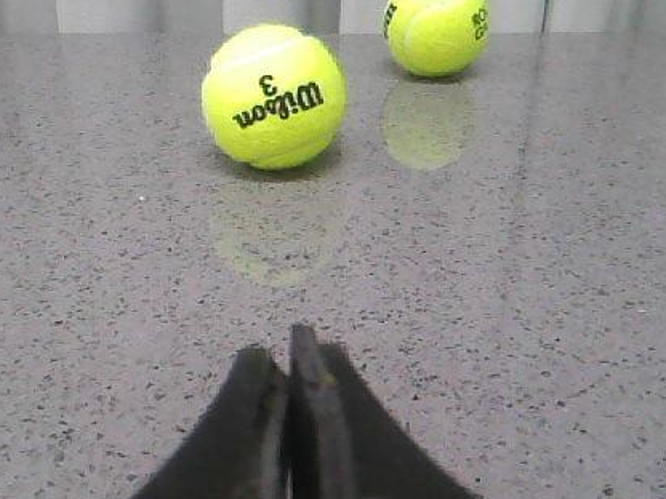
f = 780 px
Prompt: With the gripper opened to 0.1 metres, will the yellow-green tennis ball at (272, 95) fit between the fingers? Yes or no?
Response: Yes.

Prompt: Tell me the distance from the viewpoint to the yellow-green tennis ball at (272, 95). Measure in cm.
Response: From the viewpoint of this photo, the yellow-green tennis ball at (272, 95) is 36.4 centimetres away.

